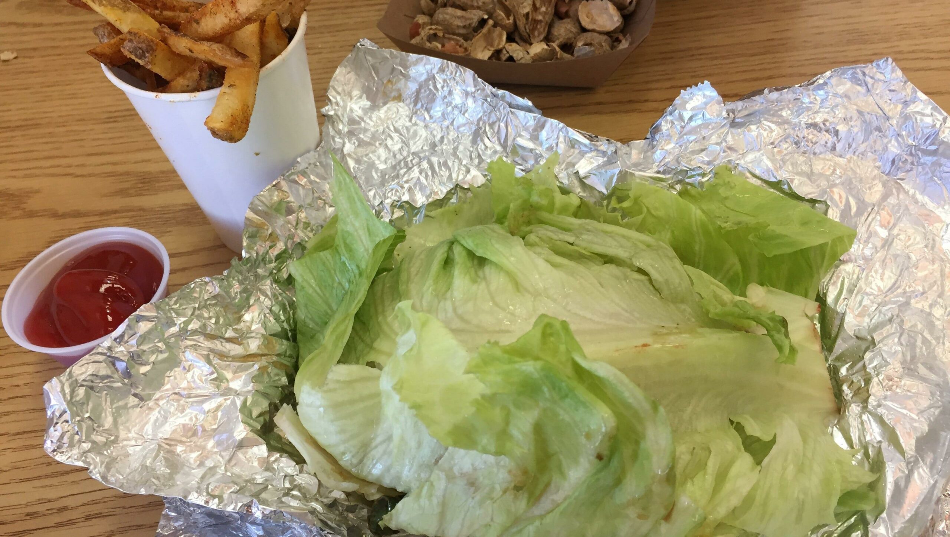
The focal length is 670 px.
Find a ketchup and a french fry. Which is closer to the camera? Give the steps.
Ketchup: at (93, 295), depth ≈ 28.9 cm
French fry: at (236, 89), depth ≈ 24.1 cm
Compare the depths: 24.1 < 28.9
Closer: french fry
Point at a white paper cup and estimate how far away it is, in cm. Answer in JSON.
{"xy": [243, 158], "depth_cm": 29.0}
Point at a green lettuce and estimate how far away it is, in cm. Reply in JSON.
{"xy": [497, 433], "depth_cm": 20.2}
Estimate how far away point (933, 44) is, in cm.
40.4
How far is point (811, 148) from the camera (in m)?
0.328
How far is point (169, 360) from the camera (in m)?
0.260
